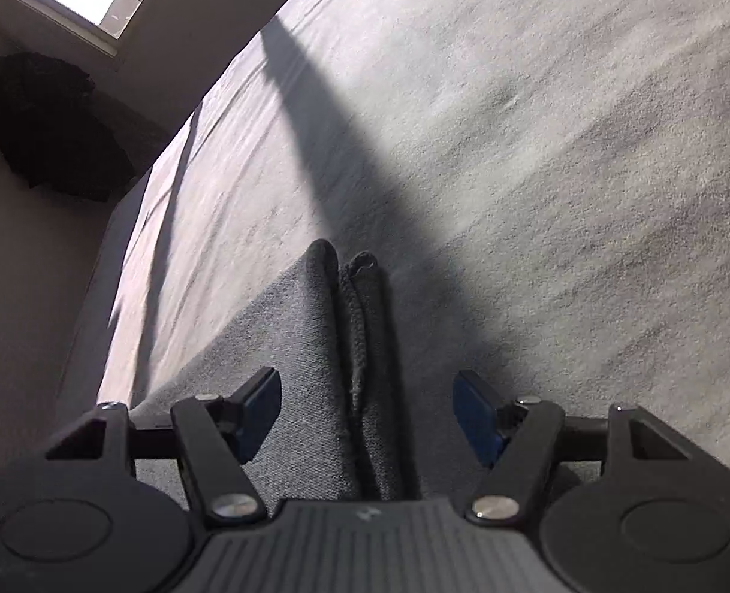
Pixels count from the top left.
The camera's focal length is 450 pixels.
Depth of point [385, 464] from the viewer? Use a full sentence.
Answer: In camera coordinates, point [385, 464] has a depth of 151 mm.
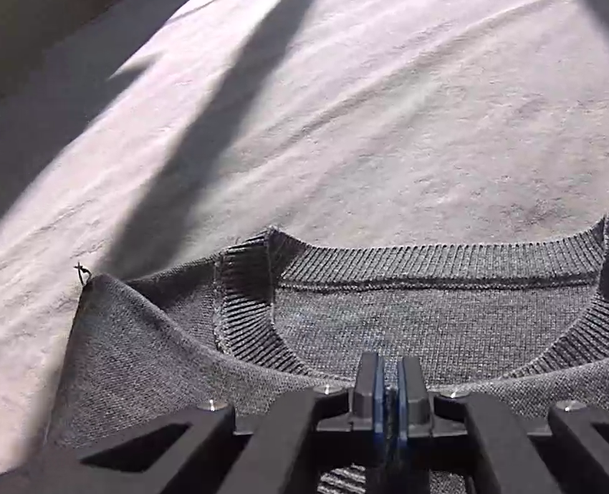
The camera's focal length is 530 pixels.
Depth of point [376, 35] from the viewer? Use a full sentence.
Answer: In camera coordinates, point [376, 35] has a depth of 419 mm.
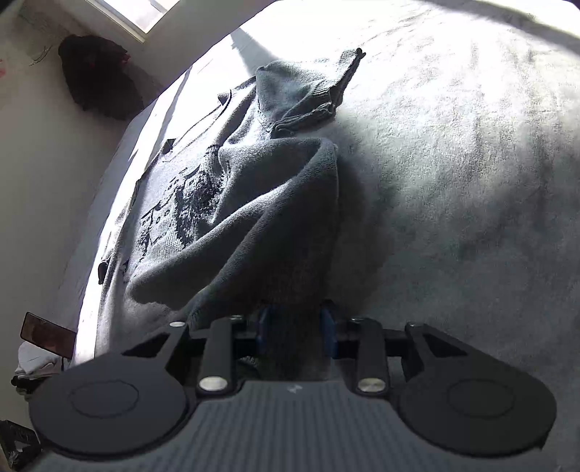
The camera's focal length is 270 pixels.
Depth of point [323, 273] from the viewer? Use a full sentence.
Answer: In camera coordinates, point [323, 273] has a depth of 138 mm.
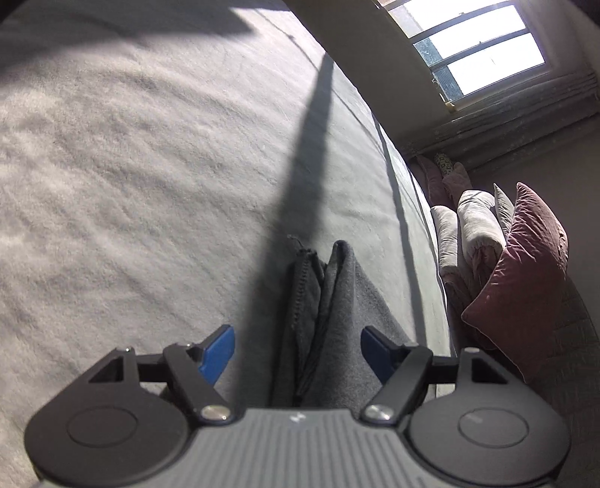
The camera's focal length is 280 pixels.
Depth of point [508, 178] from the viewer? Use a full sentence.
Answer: In camera coordinates, point [508, 178] has a depth of 1732 mm.
